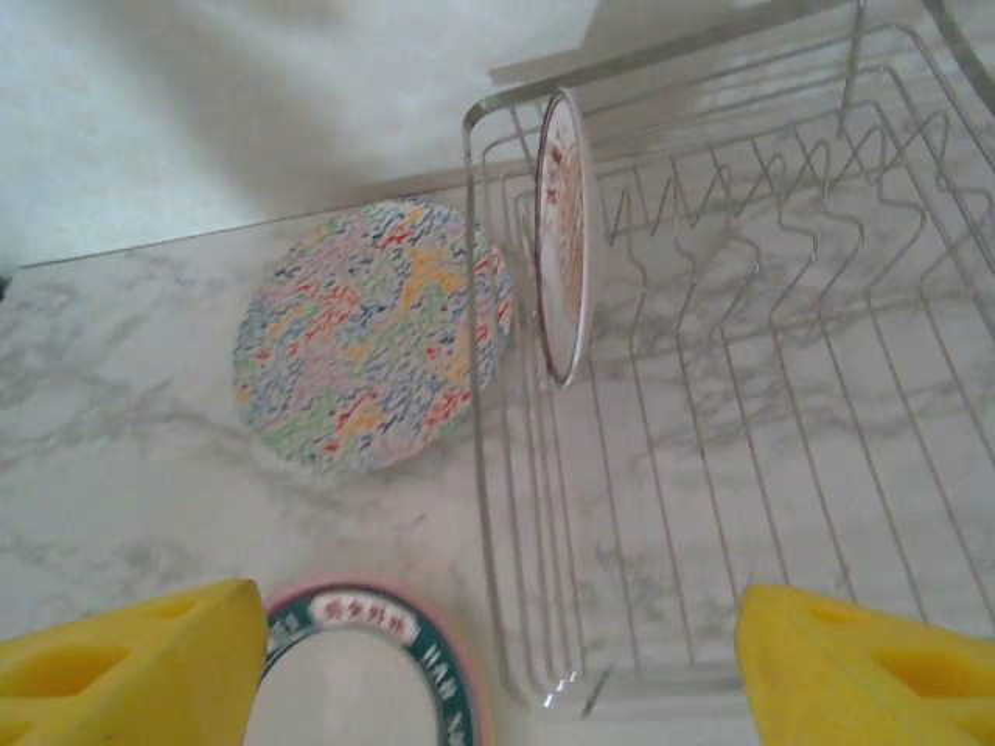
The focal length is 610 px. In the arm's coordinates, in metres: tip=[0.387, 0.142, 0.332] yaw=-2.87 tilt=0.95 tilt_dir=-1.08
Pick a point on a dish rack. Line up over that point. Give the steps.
Dish rack: pixel (498, 515)
Spot straight below the gripper: (655, 680)
Gap right in the picture ≈ -0.096 m
Gap up in the picture ≈ 0.105 m
Picture right, in the arm's axes = (cos(yaw), sin(yaw)) = (cos(-2.87), sin(-2.87)) = (-0.963, -0.268)
Picture up, in the arm's axes = (-sin(yaw), cos(yaw)) = (0.268, -0.963)
Move = gap right × picture right + gap up × picture up = -0.096 × (-0.963, -0.268) + 0.105 × (0.268, -0.963) = (0.121, -0.075) m
Goal = tip + move = (0.387, 0.142) + (0.121, -0.075) = (0.508, 0.067) m
Distance to move = √(0.121² + (-0.075)²) = 0.142 m
Lined up already (within 0.02 m)? 0.142 ≥ 0.02, so no
